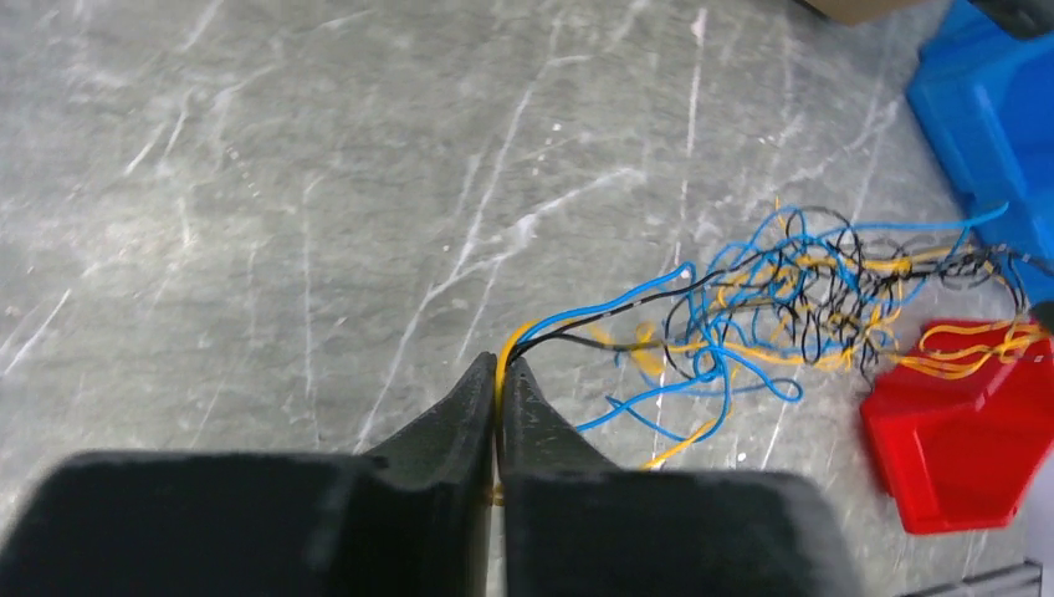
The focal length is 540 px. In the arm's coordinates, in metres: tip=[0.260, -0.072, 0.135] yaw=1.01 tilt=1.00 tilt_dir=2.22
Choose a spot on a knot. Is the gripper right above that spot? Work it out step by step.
Knot: pixel (796, 280)
Spot straight below the gripper: (385, 340)
Gap right in the picture ≈ 0.306 m
Gap up in the picture ≈ 0.042 m
Picture right, in the arm's axes = (cos(yaw), sin(yaw)) = (cos(1.01), sin(1.01)) = (0.532, 0.847)
Picture up, in the arm's axes = (-sin(yaw), cos(yaw)) = (-0.847, 0.532)
Move = gap right × picture right + gap up × picture up = 0.306 × (0.532, 0.847) + 0.042 × (-0.847, 0.532) = (0.127, 0.282) m
Goal = tip + move = (0.260, -0.072) + (0.127, 0.282) = (0.387, 0.210) m
Length of the move = √(0.127² + 0.282²) = 0.309 m
Lined up (within 0.02 m)? 0.309 ≥ 0.02, so no
